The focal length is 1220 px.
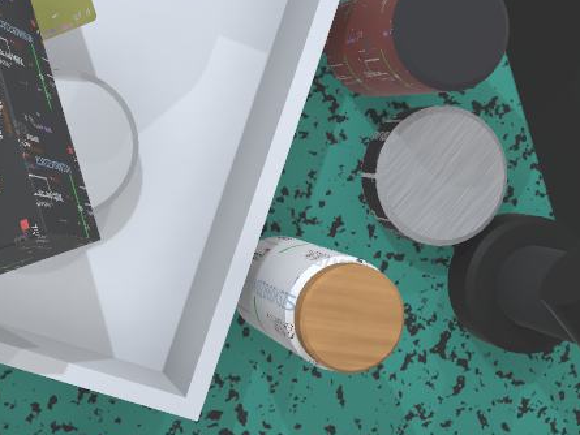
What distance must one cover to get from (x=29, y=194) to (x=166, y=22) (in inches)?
8.17

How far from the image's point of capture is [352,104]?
758 mm

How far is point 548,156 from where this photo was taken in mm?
1392

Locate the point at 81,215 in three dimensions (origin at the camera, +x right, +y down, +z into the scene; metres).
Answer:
(-0.103, -0.001, 0.595)

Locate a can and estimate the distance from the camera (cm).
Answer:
(434, 175), 73.9 cm

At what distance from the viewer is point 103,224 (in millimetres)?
717

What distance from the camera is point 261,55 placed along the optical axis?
2.415ft

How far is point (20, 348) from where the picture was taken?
25.07 inches

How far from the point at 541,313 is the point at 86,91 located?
286mm

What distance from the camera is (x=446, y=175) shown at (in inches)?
29.16

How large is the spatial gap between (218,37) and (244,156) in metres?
0.076

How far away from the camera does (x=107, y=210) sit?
0.717m

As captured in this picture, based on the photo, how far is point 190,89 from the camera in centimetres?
72.5

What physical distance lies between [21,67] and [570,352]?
16.58 inches

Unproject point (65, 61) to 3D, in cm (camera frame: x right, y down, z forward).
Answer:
(-13.1, -9.1, 70.3)
